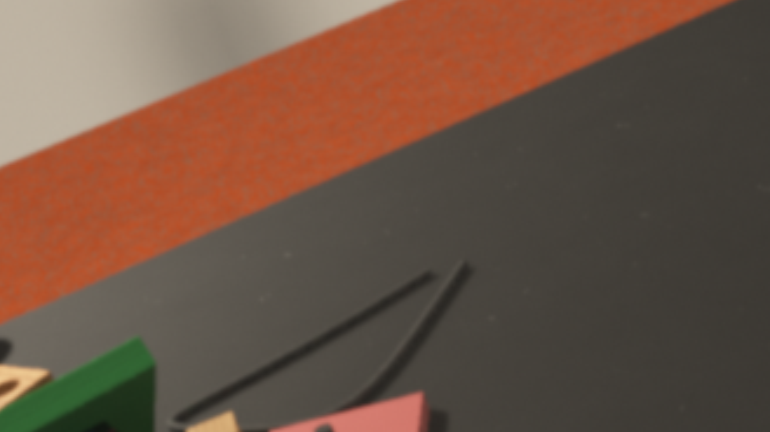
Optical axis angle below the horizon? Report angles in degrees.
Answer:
21°.
